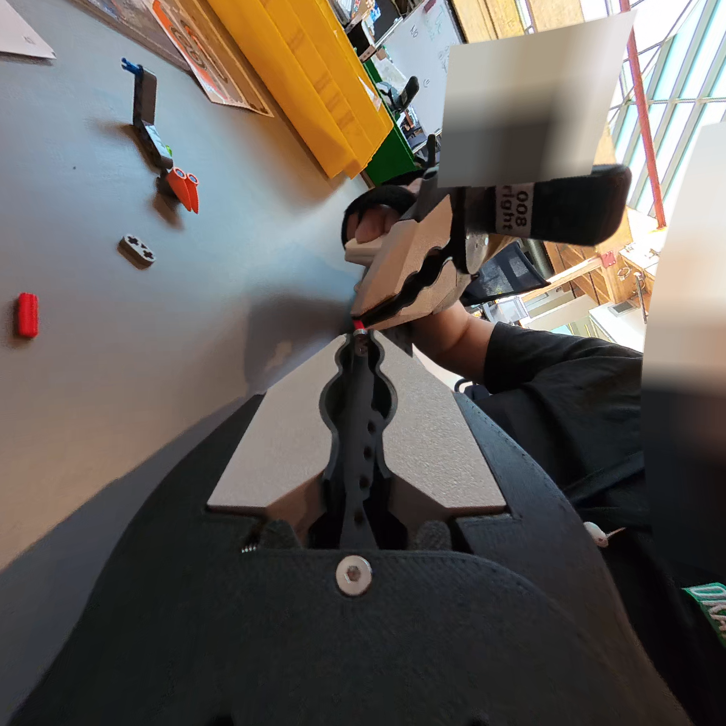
Check whether the distance from the camera to the spot at pixel (418, 588) is below 8 cm. Yes.
Check whether the distance from the camera to the spot at pixel (29, 521) is below 4 cm. No.
Check whether the distance from the camera to the spot at pixel (648, 137) is below 200 cm. No.
Check whether the distance from the camera to the spot at pixel (82, 607) is below 20 cm. Yes.
Check whether the distance from the camera to the spot at pixel (406, 517) is below 20 cm. Yes.
